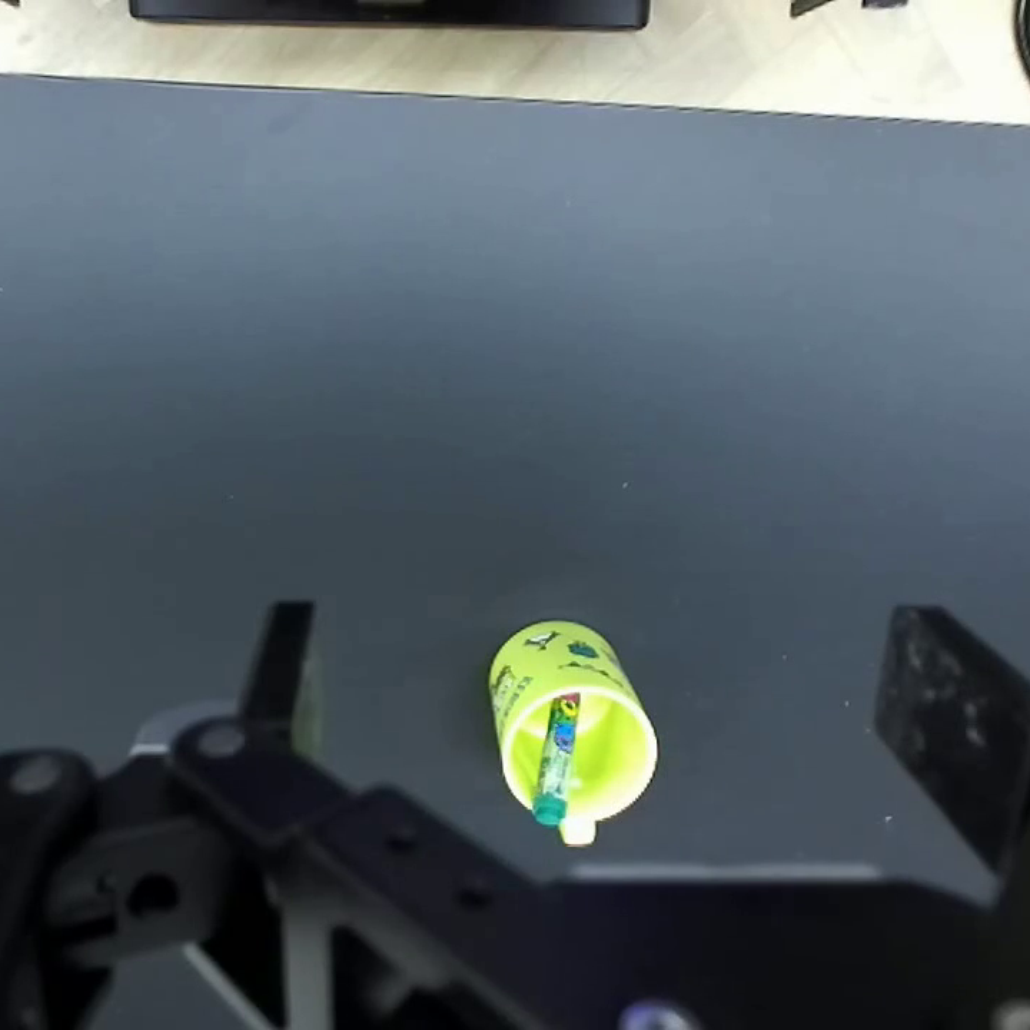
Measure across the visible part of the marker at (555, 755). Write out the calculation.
Actual span ≈ 7.6 cm
Endpoints: (547, 826), (563, 695)
Span in pixels = √((563 − 547)² + (826 − 695)²) = 132 px
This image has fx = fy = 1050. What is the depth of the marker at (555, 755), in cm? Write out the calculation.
Distance = focal length × actual span ÷ span in pixels = 1050 × 7.6 ÷ 132 = 60.5 cm
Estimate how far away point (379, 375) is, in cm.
61.6
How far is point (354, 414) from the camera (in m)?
0.623
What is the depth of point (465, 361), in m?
0.615
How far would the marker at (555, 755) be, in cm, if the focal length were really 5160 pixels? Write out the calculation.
Distance = focal length × actual span ÷ span in pixels = 5160 × 7.6 ÷ 132 = 297.1 cm
